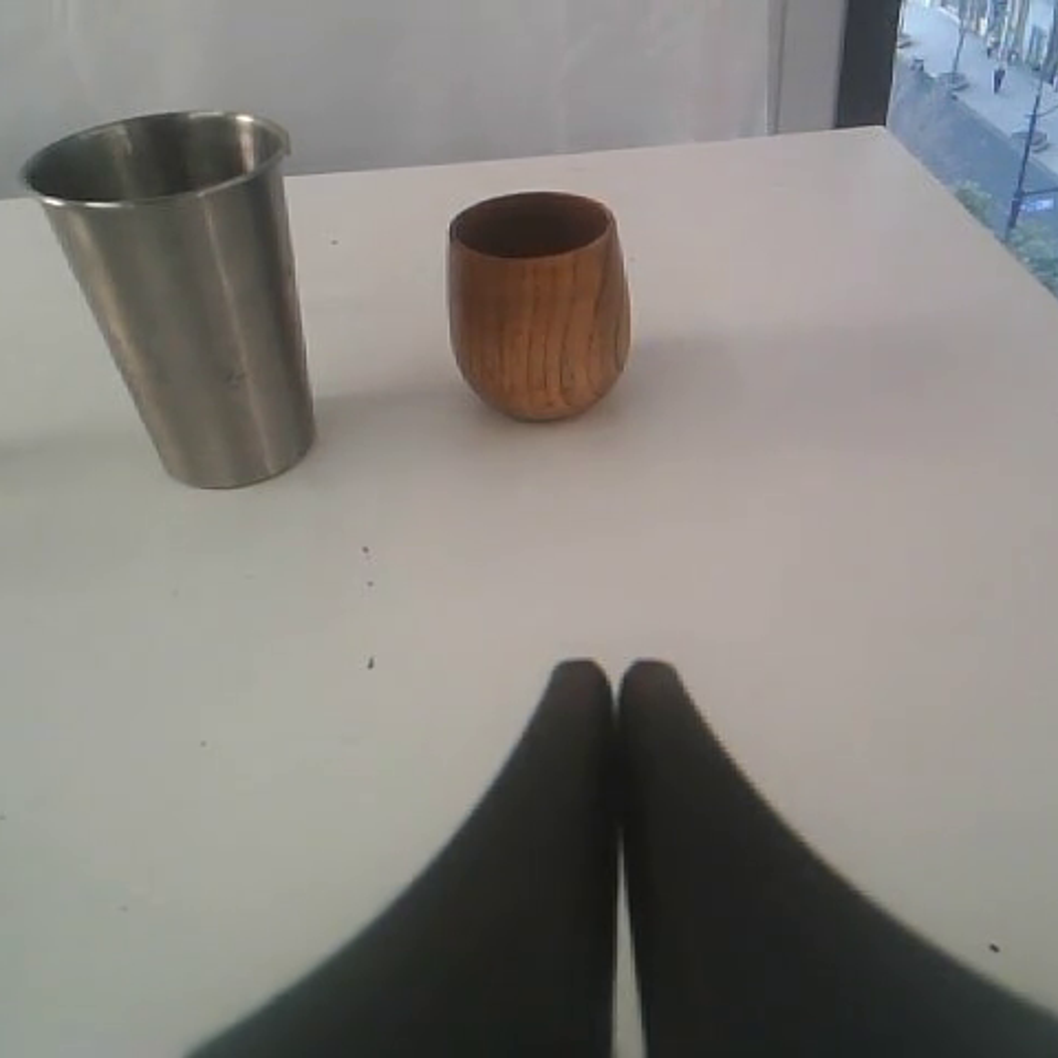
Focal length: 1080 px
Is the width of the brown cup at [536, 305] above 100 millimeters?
No

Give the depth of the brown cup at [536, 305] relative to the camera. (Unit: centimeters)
43.2 centimeters

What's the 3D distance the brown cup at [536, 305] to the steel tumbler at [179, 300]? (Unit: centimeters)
13.3 centimeters

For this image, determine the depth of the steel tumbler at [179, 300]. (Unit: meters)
0.382 meters

